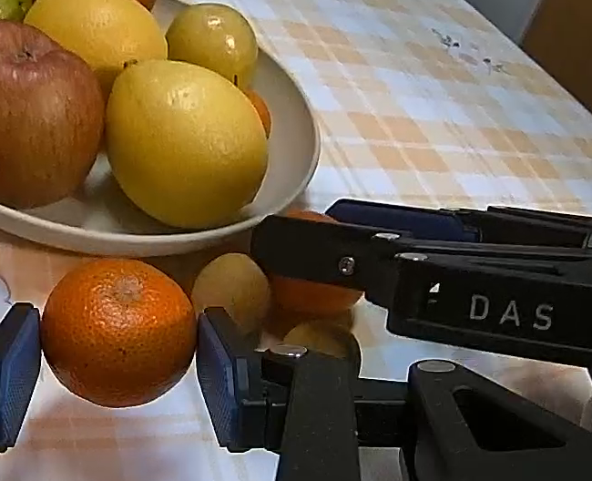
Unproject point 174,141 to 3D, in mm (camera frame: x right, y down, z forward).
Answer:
(-40, -33, 222)

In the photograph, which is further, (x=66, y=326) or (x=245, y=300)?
(x=245, y=300)

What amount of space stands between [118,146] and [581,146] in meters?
0.383

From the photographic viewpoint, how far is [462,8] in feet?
2.080

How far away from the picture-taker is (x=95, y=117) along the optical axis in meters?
0.218

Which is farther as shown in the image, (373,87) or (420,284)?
(373,87)

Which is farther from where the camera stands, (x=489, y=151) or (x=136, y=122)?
(x=489, y=151)

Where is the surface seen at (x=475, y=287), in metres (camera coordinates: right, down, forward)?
(0.043, 0.012, 0.159)

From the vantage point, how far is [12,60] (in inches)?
7.83

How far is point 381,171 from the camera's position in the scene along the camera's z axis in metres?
0.346

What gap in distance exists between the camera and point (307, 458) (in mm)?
80

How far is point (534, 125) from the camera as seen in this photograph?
0.472m

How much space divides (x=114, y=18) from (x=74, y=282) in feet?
0.470

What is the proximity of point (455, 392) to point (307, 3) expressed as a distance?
1.412 ft

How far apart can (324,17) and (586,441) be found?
0.433 metres

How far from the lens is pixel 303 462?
0.079m

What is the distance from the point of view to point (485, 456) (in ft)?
0.257

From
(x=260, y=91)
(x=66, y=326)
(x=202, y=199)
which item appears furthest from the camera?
(x=260, y=91)

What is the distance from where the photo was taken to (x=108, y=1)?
0.252m

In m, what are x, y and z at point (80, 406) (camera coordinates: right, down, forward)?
(-0.061, 0.050, 0.190)

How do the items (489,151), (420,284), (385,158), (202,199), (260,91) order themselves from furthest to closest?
(489,151)
(385,158)
(260,91)
(202,199)
(420,284)

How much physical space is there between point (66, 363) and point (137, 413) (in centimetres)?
6.2

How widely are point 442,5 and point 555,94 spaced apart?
143 millimetres
